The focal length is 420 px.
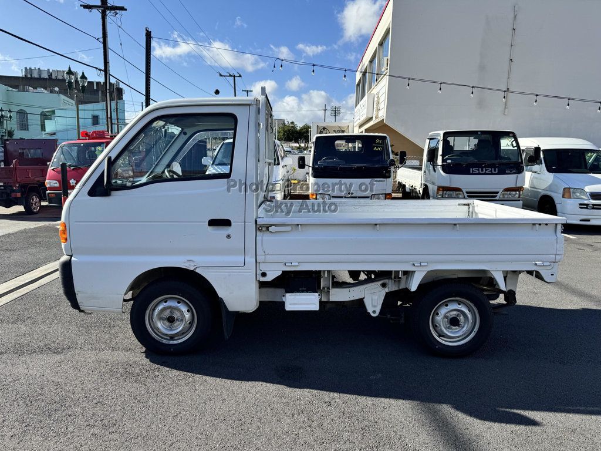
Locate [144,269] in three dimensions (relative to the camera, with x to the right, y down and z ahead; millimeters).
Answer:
(-1377, 392, 3688)

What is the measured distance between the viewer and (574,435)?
282 centimetres

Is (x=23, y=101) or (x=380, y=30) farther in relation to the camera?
(x=23, y=101)

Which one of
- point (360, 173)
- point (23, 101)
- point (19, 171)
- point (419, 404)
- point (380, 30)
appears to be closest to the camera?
point (419, 404)

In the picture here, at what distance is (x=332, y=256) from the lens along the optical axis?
3.61 m

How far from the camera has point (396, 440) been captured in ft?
9.16

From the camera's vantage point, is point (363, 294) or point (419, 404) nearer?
point (419, 404)

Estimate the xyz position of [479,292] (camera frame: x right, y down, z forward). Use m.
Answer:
(1.62, 0.61, 3.77)

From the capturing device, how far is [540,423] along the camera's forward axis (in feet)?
9.69

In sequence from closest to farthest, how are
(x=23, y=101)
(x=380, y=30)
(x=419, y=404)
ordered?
(x=419, y=404), (x=380, y=30), (x=23, y=101)

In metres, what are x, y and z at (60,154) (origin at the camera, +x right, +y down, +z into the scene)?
(-7.18, -2.11, 12.46)

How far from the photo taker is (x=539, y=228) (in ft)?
11.8

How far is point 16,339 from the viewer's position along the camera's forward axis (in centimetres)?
434

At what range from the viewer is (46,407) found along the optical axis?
124 inches

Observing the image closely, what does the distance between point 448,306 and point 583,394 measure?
1.19 m

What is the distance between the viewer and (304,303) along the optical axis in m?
3.79

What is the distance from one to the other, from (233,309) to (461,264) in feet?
6.73

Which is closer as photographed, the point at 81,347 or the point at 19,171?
the point at 81,347

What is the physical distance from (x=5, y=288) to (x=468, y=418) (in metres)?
6.27

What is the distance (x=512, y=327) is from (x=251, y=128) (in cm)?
355

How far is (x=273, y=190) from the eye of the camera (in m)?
6.93

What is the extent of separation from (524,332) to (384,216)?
1.95m

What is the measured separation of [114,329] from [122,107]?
63.6m
